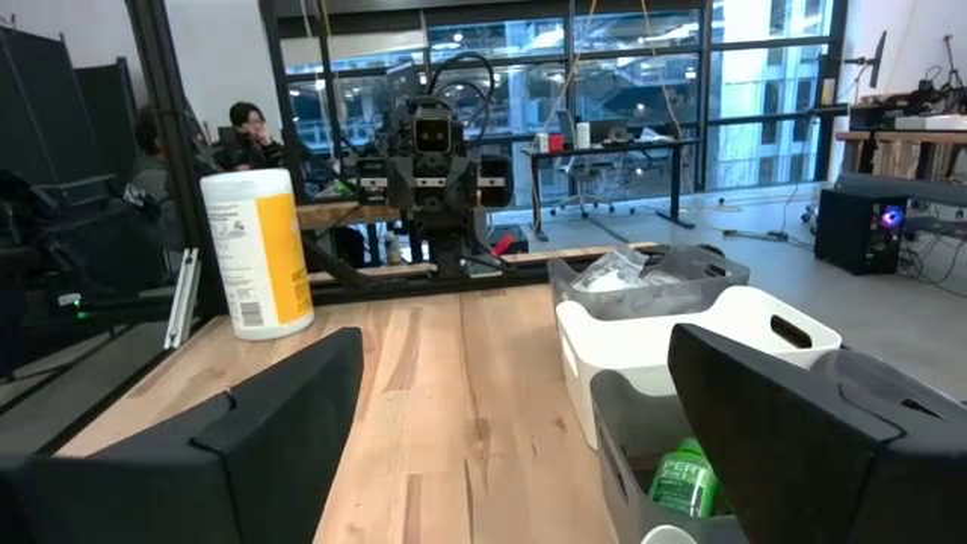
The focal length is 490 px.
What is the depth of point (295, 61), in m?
4.03
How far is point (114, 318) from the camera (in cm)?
76.3
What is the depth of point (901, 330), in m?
2.30
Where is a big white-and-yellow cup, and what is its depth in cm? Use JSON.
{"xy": [257, 251], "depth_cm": 61.6}
